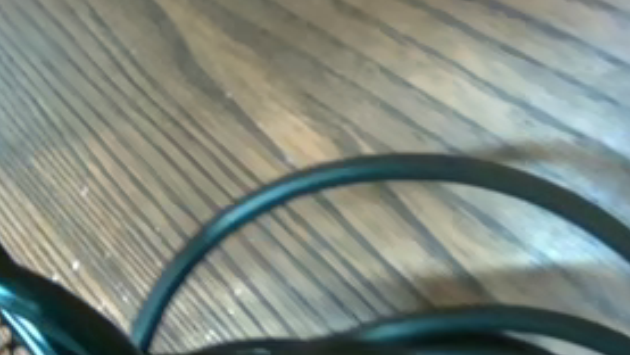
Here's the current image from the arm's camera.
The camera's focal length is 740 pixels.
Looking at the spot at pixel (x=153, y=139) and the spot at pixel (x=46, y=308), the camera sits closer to the spot at pixel (x=46, y=308).
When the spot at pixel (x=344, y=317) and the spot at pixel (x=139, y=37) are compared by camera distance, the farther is the spot at pixel (x=139, y=37).
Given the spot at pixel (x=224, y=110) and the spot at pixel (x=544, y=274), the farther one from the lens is the spot at pixel (x=224, y=110).
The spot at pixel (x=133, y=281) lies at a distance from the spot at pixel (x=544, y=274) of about 4.4in.
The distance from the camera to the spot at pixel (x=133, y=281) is 7.9in.
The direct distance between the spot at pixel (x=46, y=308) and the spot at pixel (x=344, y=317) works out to 3.7in.
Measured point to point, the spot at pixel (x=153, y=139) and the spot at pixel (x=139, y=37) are 1.1in apart.
